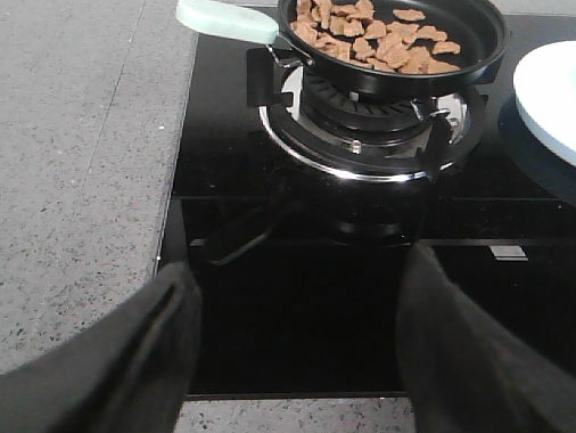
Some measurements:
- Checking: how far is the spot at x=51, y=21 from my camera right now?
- 53.7 cm
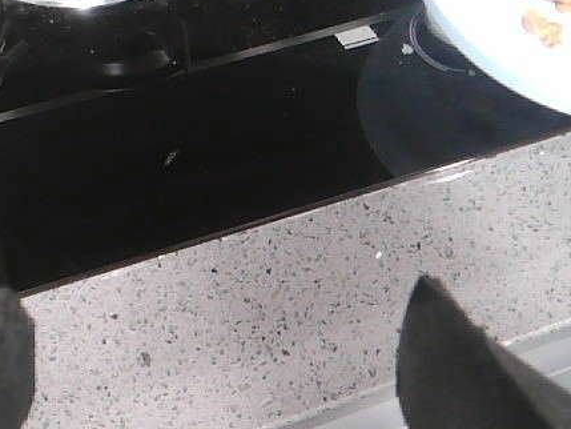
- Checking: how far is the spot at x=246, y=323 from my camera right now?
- 28.2 cm
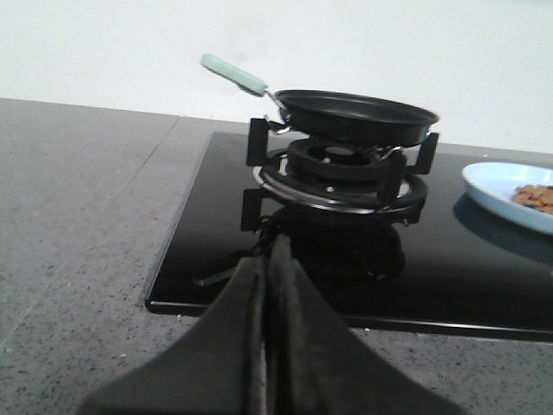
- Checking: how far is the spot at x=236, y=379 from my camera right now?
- 6.3 cm
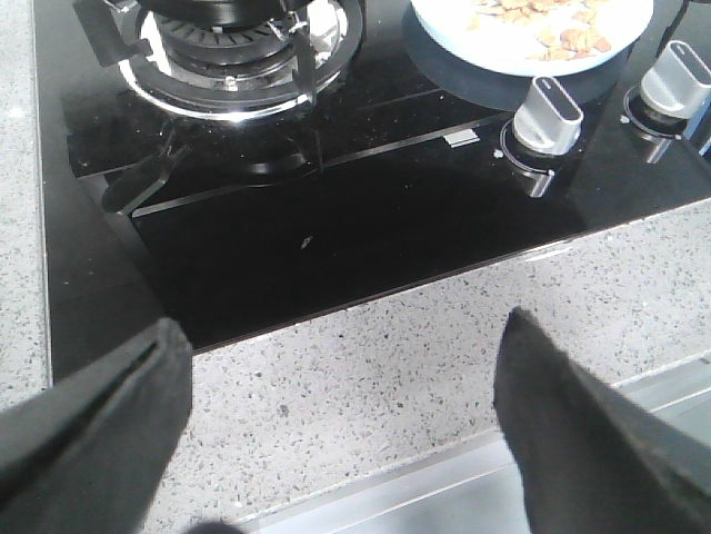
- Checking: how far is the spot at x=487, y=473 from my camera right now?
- 25.9 cm
